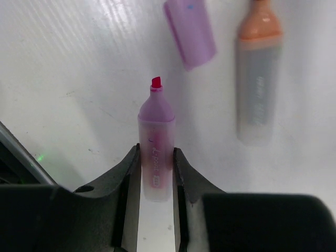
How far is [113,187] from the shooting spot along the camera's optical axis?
76mm

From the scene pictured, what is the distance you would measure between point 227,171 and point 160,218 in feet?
0.325

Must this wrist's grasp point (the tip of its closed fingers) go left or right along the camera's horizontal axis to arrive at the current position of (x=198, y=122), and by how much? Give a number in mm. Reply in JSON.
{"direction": "right", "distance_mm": 30}

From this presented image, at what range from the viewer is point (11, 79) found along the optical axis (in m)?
0.145

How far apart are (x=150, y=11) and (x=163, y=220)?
8.23 inches

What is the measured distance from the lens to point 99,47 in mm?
131

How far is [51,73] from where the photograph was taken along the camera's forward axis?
0.464 ft

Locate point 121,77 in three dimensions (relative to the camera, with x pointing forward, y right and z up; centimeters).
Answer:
(14.2, -3.2, 3.4)

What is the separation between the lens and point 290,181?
0.194 m

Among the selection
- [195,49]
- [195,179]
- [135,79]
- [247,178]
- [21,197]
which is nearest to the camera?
[21,197]

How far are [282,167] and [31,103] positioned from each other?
21.7 centimetres

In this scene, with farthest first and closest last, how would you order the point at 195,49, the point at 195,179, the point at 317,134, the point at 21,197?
the point at 317,134
the point at 195,49
the point at 195,179
the point at 21,197

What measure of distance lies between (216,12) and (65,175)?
0.187 m

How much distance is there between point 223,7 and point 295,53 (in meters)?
0.056

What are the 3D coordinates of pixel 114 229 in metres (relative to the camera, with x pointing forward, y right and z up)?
(0.067, -0.017, -0.034)

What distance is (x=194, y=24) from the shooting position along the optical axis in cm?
10.4

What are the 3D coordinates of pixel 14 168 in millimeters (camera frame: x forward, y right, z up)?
(183, -137, -37)

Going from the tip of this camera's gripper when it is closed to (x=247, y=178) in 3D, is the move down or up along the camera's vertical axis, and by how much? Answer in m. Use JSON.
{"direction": "down", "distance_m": 0.030}

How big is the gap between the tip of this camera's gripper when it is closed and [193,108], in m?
0.041

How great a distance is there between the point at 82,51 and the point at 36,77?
1.63 inches

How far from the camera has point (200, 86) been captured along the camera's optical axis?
0.144m

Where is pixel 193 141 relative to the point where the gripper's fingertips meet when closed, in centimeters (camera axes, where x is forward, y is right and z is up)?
(2.1, 2.8, 0.6)

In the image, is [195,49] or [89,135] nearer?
[195,49]

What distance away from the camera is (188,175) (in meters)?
0.093

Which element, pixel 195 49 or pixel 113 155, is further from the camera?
pixel 113 155

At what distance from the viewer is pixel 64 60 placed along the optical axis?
0.136m

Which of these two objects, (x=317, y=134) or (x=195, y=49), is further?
(x=317, y=134)
